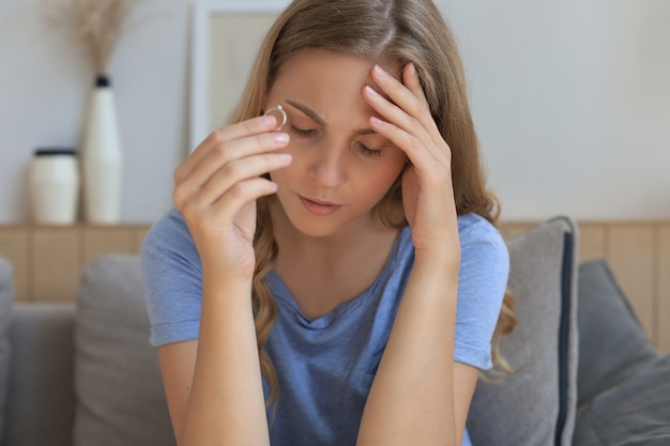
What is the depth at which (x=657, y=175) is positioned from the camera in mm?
2957

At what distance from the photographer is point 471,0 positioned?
117 inches

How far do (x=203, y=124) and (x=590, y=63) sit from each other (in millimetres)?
1281

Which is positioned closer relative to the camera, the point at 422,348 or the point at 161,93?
the point at 422,348

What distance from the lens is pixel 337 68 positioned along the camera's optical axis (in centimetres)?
123

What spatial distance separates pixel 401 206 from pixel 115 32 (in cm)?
182

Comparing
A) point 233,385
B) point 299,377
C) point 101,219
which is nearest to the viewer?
point 233,385

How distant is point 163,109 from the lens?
121 inches

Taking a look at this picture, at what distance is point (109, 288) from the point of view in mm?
2113

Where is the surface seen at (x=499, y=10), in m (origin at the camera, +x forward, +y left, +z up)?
(2.98, -0.54, 0.69)

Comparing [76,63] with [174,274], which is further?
[76,63]

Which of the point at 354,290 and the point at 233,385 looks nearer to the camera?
the point at 233,385

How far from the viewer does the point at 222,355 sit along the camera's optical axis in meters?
1.19

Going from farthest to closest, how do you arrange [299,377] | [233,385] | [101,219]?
[101,219], [299,377], [233,385]

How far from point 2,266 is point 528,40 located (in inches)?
70.4

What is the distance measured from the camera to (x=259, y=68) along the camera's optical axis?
136 centimetres

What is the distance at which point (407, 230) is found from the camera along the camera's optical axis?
59.1 inches

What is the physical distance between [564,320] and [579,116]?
1336 mm

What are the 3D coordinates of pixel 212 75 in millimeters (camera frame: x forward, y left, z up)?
(3043, 407, 491)

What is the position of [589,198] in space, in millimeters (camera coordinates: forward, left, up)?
(2979, -827, 80)

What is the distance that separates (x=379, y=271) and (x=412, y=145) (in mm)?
339

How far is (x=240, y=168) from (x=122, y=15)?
83.3 inches

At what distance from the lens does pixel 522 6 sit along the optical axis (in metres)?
2.98
